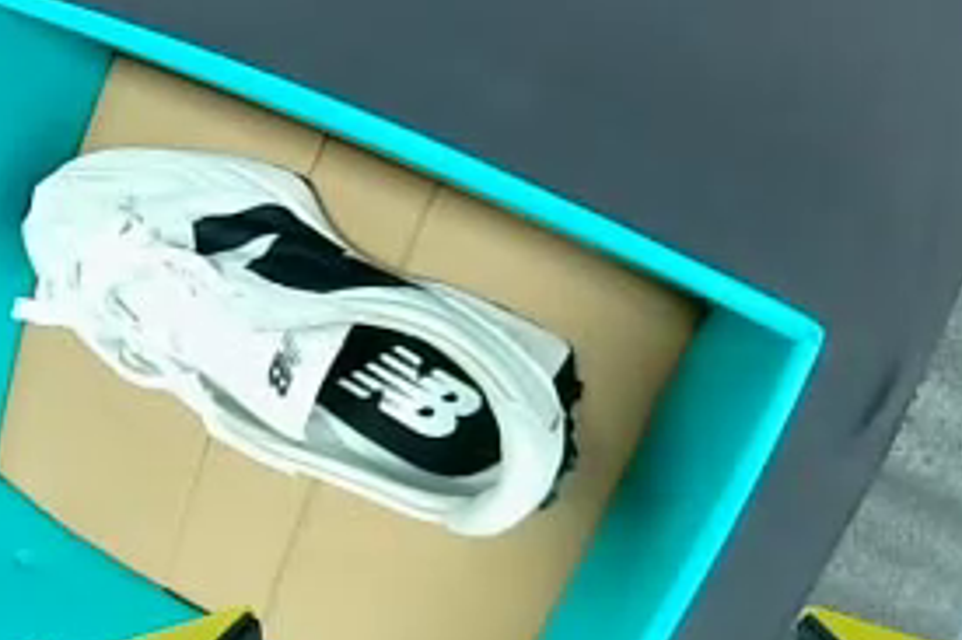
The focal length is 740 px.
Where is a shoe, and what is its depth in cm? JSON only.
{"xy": [201, 271], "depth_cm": 26.7}
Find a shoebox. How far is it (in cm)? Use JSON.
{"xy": [36, 501], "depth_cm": 38.2}
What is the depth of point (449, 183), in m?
0.35
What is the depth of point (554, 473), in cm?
26.5
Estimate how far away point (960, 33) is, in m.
0.34
